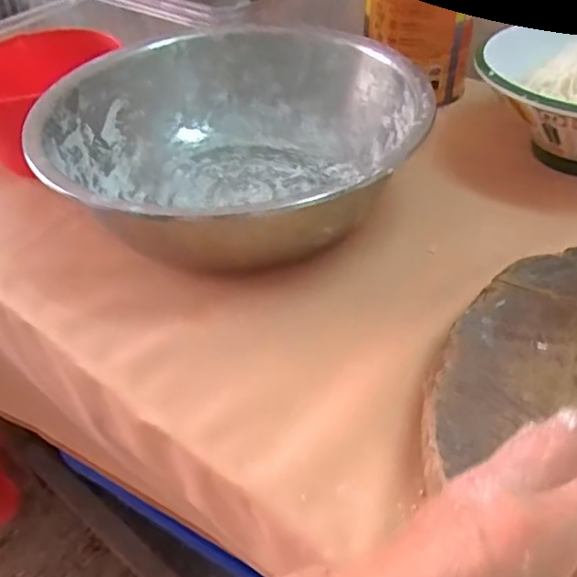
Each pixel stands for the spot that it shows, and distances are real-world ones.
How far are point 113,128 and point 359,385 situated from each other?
0.388 m

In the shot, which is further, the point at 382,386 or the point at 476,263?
the point at 476,263

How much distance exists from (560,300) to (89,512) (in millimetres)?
956

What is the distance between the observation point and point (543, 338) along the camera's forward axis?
389mm

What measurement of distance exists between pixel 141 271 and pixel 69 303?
6.9 cm

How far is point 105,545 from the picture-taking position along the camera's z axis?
109.7 centimetres

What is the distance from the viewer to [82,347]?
46.6 cm

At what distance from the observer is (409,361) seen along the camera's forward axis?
0.425 m

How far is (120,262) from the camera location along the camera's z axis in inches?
21.83

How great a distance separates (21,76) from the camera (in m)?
0.710

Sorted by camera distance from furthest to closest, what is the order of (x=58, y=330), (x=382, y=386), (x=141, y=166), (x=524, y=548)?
1. (x=141, y=166)
2. (x=58, y=330)
3. (x=382, y=386)
4. (x=524, y=548)

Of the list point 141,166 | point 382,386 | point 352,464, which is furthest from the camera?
point 141,166

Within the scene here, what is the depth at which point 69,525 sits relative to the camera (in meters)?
1.088

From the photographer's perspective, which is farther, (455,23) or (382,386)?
(455,23)

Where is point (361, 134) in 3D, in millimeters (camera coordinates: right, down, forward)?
(76, -162, 637)

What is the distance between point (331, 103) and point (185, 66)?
0.164 m

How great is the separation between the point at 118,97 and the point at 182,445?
1.291 ft

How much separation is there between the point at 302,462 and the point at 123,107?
0.431 meters

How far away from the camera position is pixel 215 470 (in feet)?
1.255

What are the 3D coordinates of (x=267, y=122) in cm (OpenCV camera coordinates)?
(-2.4, -18.8, 68.8)

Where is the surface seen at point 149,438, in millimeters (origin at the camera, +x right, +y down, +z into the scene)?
(-98, 105, 425)

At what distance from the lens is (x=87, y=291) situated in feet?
1.701

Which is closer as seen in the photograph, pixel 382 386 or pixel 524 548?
pixel 524 548
